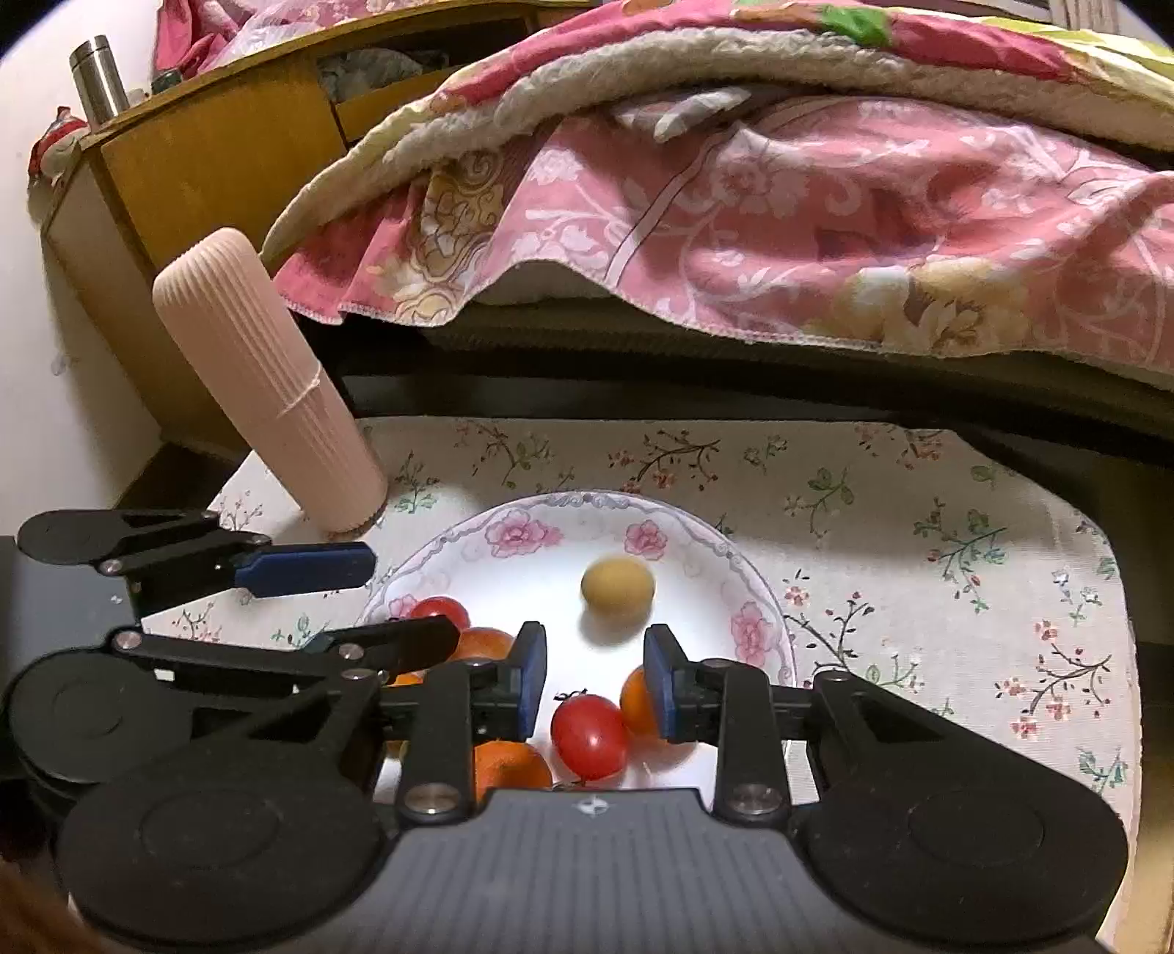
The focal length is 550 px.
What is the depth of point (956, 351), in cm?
16.0
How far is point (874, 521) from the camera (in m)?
0.22
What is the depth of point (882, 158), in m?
0.15
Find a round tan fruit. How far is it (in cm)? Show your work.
Pixel: (617, 591)
Edges: (582, 578), (654, 596)
Size in the image = √((654 − 582)² + (596 − 578)²) = 74 px
Physical size ≈ 2.8 cm
Depth = focal length × physical size ÷ size in the image = 550 × 2.8 ÷ 74 = 20.8 cm
